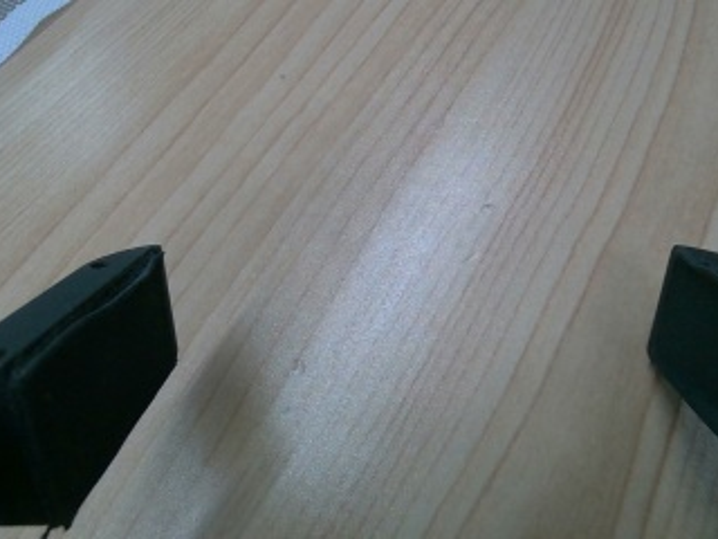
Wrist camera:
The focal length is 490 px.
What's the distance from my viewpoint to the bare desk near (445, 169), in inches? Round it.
Around 5 inches
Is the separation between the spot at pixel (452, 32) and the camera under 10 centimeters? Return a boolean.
False
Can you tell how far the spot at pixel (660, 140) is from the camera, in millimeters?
Around 115 millimeters
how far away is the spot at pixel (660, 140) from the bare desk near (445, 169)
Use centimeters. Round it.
Around 5 centimeters
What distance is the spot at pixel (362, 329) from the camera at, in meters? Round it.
Around 0.11 meters
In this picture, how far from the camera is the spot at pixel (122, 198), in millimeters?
Around 132 millimeters
